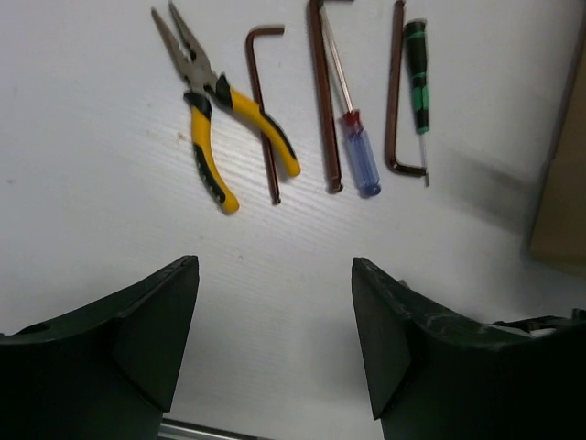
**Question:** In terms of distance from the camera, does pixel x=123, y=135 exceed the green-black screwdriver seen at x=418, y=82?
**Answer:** no

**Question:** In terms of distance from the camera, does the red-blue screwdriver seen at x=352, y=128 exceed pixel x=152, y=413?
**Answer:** yes

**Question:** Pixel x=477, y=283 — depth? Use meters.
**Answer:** ~0.346 m

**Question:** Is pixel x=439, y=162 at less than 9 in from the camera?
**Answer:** no

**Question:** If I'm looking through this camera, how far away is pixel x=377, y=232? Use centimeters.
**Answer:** ~32.0 cm

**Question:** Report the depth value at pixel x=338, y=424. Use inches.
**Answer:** ~12.1 in

